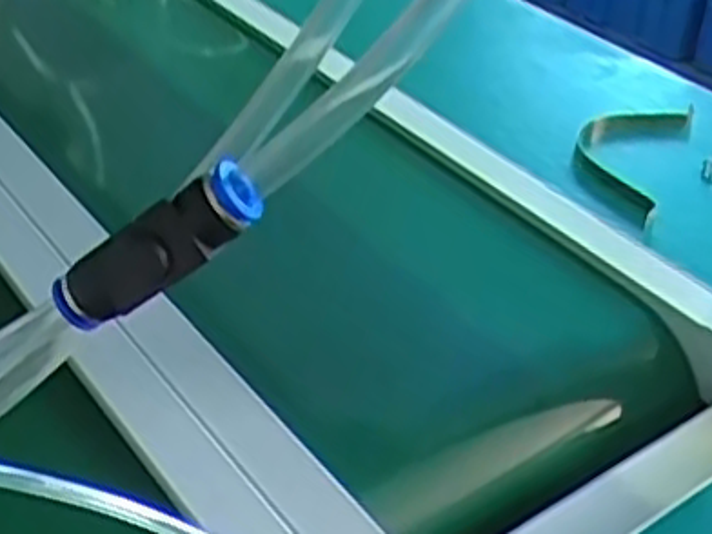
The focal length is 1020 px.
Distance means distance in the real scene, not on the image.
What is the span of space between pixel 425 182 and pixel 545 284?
0.15 meters

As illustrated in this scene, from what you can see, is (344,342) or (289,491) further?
(344,342)

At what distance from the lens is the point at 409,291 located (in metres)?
0.97

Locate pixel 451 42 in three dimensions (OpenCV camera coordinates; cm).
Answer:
(8.9, -21.0, 95.0)

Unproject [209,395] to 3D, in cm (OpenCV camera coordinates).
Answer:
(-9.0, 7.9, 63.2)

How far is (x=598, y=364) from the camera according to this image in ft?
2.65

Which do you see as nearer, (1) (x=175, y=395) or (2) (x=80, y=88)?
(1) (x=175, y=395)

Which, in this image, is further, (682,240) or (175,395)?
(682,240)

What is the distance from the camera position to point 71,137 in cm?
172.4

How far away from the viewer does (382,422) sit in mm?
1122

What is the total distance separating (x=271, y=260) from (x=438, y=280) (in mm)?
275

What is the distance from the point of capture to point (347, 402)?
1158mm

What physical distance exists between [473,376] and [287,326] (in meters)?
0.29

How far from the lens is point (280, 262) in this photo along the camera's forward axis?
1.13m

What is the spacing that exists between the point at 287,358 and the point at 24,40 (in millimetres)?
746

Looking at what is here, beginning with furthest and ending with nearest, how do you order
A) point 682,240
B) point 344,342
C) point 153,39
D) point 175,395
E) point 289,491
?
point 153,39 > point 344,342 > point 682,240 > point 175,395 > point 289,491

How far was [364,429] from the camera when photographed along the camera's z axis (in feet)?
3.80

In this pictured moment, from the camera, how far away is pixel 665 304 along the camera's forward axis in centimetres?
73.4

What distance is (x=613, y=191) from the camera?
835mm

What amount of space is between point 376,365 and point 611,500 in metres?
0.46

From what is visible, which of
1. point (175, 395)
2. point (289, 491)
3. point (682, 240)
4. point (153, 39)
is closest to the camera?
point (289, 491)

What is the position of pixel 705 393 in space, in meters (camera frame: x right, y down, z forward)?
(0.260, 0.094, 0.748)

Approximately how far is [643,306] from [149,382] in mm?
362
